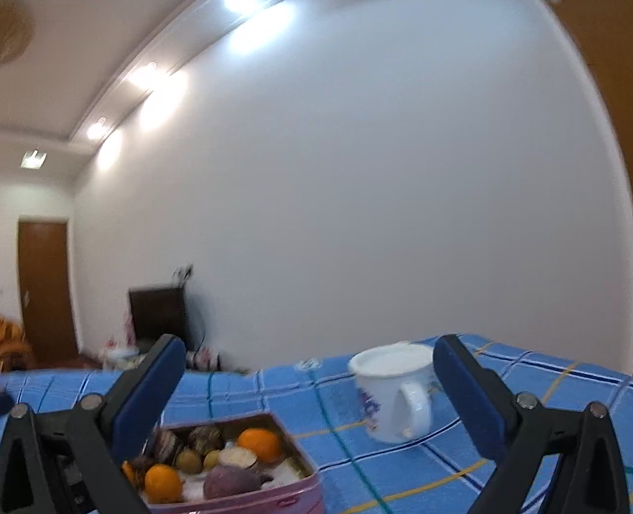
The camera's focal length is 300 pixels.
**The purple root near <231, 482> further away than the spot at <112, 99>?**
nope

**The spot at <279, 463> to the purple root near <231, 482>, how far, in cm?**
10 cm

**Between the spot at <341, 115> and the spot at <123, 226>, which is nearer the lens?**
the spot at <341, 115>

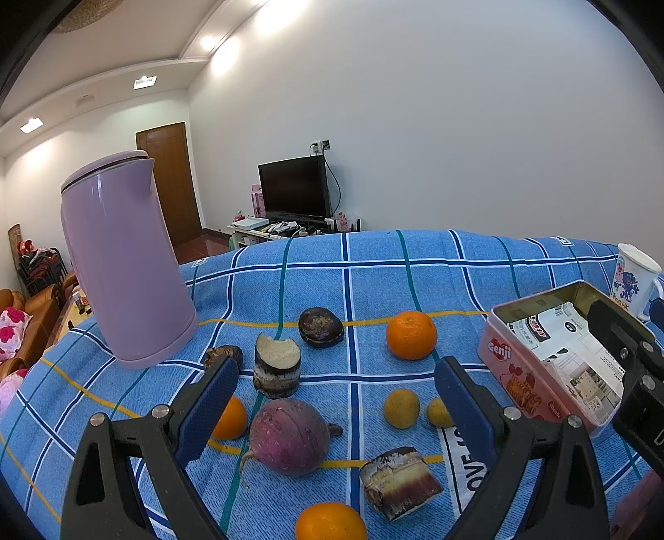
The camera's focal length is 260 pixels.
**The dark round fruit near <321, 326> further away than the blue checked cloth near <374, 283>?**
nope

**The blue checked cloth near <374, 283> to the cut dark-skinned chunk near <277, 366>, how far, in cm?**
18 cm

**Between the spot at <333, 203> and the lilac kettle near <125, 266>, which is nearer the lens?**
the lilac kettle near <125, 266>

